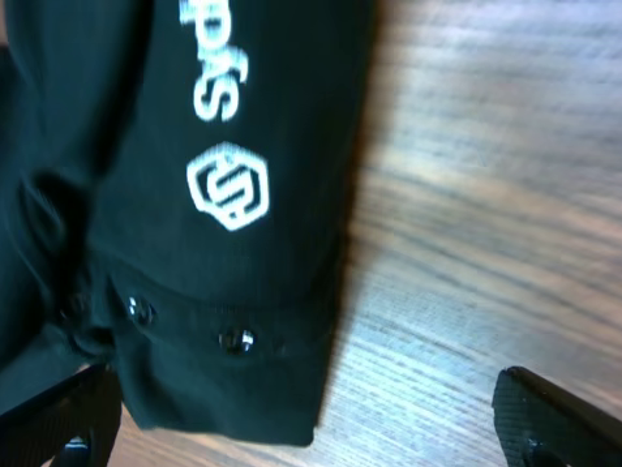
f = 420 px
Can you tell me the distance from the gripper's fingers to the cloth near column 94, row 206 in centimetres? Just the number.
10.4
